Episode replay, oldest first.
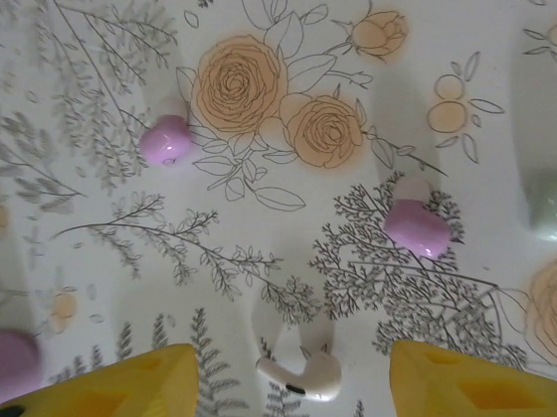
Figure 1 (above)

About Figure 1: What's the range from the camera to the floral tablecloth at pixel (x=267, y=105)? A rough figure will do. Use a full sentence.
The estimated depth of the floral tablecloth at pixel (x=267, y=105) from the camera is 15 centimetres.

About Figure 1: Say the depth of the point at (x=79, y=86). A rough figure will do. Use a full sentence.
Seen from the camera, the point at (x=79, y=86) lies at a depth of 18 centimetres.

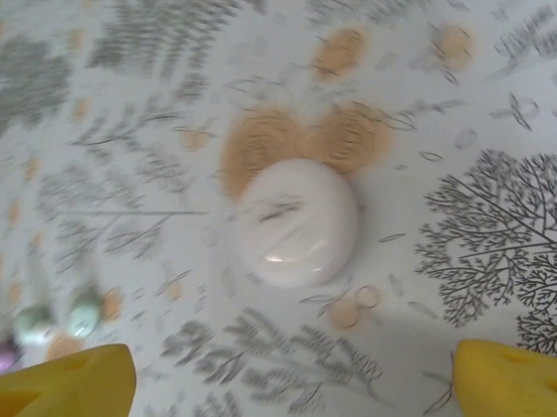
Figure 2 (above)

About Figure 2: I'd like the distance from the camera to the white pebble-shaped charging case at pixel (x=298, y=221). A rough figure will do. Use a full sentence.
The distance between the lens and the white pebble-shaped charging case at pixel (x=298, y=221) is 14 centimetres.

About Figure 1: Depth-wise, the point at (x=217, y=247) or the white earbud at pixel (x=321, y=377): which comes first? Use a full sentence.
In the comparison between the point at (x=217, y=247) and the white earbud at pixel (x=321, y=377), the closer to the camera is the white earbud at pixel (x=321, y=377).

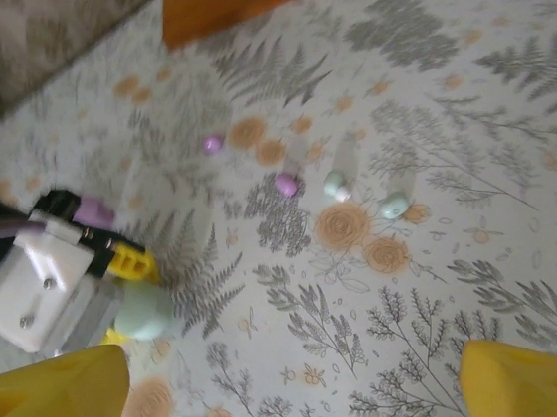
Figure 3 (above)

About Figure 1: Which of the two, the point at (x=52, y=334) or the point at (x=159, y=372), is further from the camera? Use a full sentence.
As for the point at (x=52, y=334) and the point at (x=159, y=372), the farther away is the point at (x=52, y=334).

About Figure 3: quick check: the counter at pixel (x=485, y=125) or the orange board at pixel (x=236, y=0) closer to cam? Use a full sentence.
When the counter at pixel (x=485, y=125) and the orange board at pixel (x=236, y=0) are compared by distance to the camera, the closer is the counter.

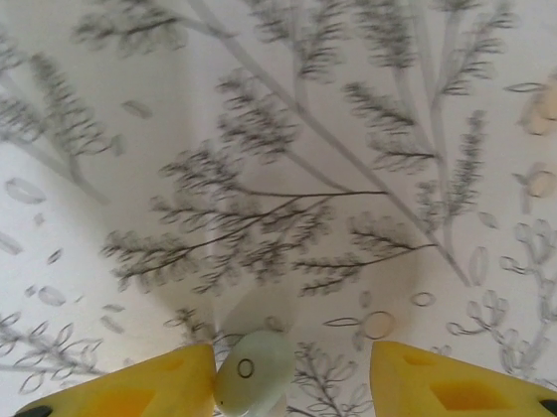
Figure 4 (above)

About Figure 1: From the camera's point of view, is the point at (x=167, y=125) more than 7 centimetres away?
yep

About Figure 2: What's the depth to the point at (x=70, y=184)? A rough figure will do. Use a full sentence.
The point at (x=70, y=184) has a depth from the camera of 25 centimetres.

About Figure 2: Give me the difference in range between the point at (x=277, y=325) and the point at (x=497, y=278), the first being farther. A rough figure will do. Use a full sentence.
Depth-wise, the point at (x=277, y=325) exceeds the point at (x=497, y=278) by 4 centimetres.

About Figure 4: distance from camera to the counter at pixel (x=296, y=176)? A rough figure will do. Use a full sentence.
The scene depth at the counter at pixel (x=296, y=176) is 8 centimetres.

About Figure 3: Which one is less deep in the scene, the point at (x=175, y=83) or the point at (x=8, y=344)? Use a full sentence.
Checking the point at (x=175, y=83) against the point at (x=8, y=344), the one with less depth is the point at (x=8, y=344).

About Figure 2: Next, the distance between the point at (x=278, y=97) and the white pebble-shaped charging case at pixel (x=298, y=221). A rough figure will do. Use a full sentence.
A string stretched from the point at (x=278, y=97) to the white pebble-shaped charging case at pixel (x=298, y=221) would measure 7 centimetres.

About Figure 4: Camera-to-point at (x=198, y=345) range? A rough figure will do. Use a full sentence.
The camera's distance to the point at (x=198, y=345) comes out to 9 centimetres.

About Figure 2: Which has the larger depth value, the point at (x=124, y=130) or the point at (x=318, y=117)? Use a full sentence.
Of the point at (x=124, y=130) and the point at (x=318, y=117), the one farther from the camera is the point at (x=124, y=130).

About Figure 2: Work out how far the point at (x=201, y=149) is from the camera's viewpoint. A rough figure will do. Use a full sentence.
The point at (x=201, y=149) appears at a camera distance of 20 centimetres.

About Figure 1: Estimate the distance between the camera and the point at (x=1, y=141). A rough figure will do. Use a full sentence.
Judging by eye, the point at (x=1, y=141) is 20 centimetres from the camera.

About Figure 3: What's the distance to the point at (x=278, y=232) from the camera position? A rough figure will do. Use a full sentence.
The camera's distance to the point at (x=278, y=232) comes out to 32 centimetres.

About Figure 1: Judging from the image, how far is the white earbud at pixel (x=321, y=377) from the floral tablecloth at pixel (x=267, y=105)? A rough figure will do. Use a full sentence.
The estimated distance from the floral tablecloth at pixel (x=267, y=105) to the white earbud at pixel (x=321, y=377) is 10 centimetres.

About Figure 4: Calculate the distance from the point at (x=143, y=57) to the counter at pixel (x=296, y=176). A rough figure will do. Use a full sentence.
The Euclidean distance from the point at (x=143, y=57) to the counter at pixel (x=296, y=176) measures 4 centimetres.

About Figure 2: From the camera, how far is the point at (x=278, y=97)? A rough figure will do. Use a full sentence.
The scene depth at the point at (x=278, y=97) is 18 centimetres.

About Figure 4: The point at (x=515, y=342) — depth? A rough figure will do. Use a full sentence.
The estimated depth of the point at (x=515, y=342) from the camera is 11 centimetres.

